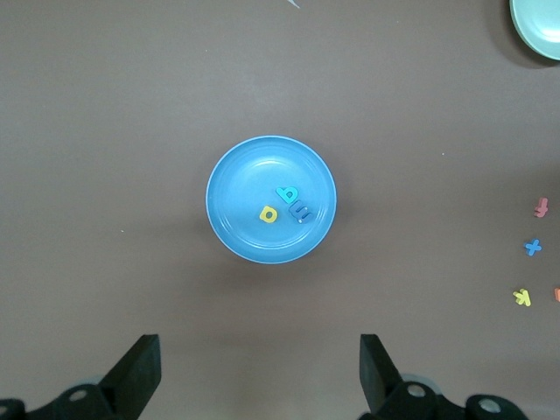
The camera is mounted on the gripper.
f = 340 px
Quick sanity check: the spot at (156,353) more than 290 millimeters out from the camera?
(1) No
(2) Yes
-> 1
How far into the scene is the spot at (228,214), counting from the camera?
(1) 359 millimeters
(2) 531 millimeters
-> 2
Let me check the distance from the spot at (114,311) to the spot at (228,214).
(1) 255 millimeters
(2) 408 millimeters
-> 1
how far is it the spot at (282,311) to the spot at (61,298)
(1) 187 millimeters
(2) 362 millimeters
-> 2
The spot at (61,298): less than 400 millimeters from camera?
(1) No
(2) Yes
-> 1
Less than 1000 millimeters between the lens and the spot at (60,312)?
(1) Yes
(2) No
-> 1
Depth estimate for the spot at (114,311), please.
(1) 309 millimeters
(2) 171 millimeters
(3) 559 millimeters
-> 3
